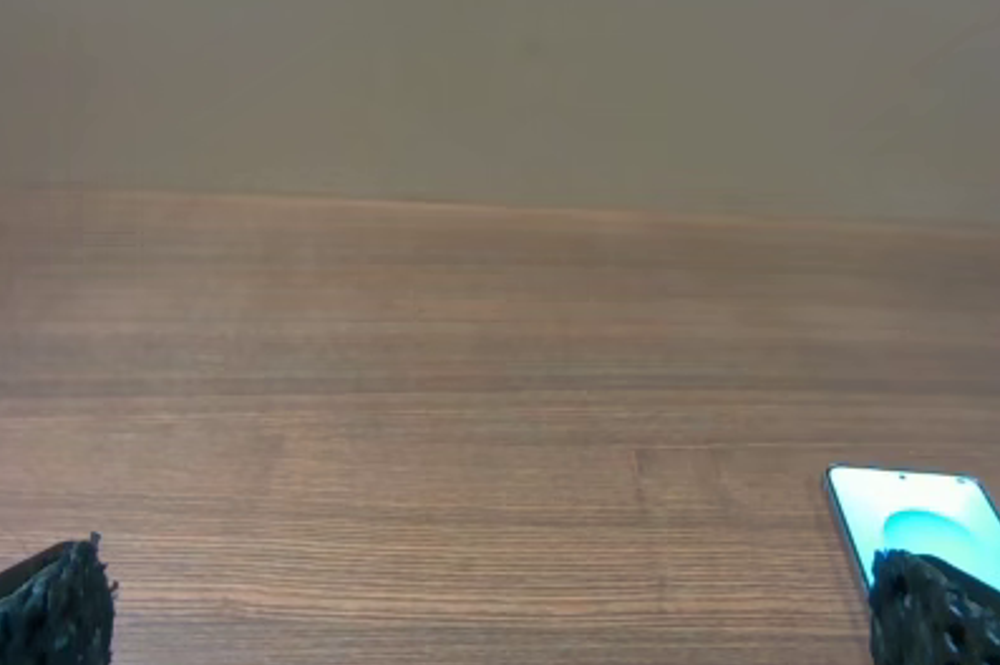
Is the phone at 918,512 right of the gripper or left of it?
Right.
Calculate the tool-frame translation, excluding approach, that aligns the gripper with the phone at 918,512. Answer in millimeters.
Right 177 mm / down 163 mm.
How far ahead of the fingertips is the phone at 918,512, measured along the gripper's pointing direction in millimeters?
Approx. 204 mm.
